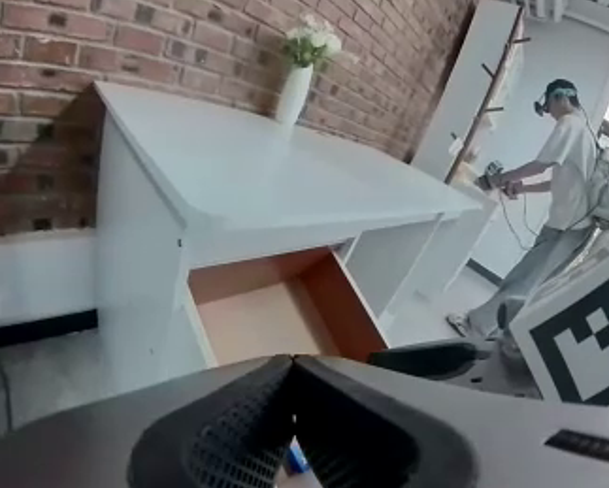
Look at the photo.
The depth of point (183, 162) is 0.8 ft.
Comparing point (334, 315) with point (447, 309), the nearer to the camera is point (334, 315).
Going straight from point (183, 162) to point (453, 247) covers 5.8 ft.
Judging by eye, point (515, 247) is 8.6 ft from the camera.
Of point (229, 447) and point (485, 6), the more remote from the camera is point (485, 6).
The image puts point (453, 247) at a depth of 5.5 ft.
